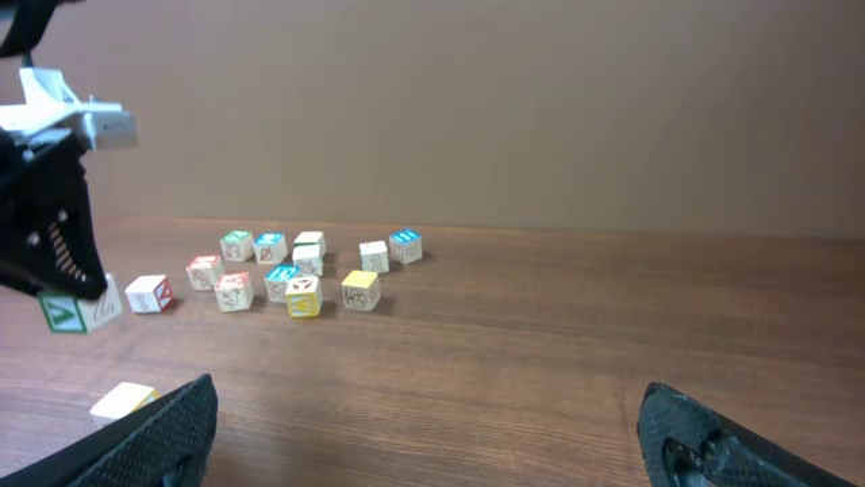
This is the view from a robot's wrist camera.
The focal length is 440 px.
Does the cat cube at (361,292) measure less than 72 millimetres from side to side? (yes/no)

yes

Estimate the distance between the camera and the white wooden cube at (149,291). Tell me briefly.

Close to 460 millimetres.

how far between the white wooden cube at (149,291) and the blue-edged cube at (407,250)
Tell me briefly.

~284 millimetres

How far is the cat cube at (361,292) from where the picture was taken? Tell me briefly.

About 448 millimetres from the camera.

